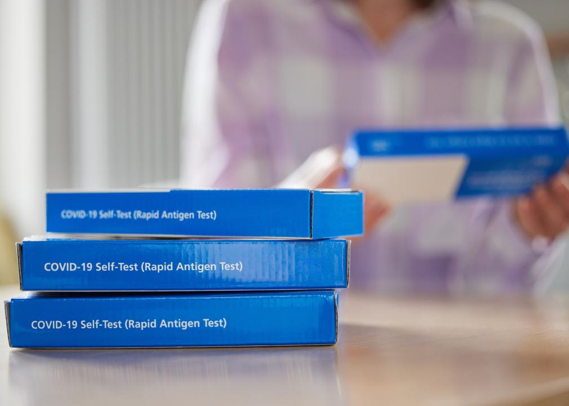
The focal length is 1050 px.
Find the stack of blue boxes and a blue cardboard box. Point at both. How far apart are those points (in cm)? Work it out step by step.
Stack of blue boxes: at (185, 274), depth ≈ 55.4 cm
Blue cardboard box: at (171, 320), depth ≈ 55.4 cm
Offset across the image ≈ 2.5 cm
Depth offset = 55.4 - 55.4 = 0.0 cm
Straight-line distance = √(offset across the image² + depth offset²) = √(2.5² + 0.0²) = 2.5 cm
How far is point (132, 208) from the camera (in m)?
0.56
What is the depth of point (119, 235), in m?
0.57
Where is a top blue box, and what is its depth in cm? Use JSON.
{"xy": [209, 212], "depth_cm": 55.7}
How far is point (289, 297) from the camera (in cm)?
55.6
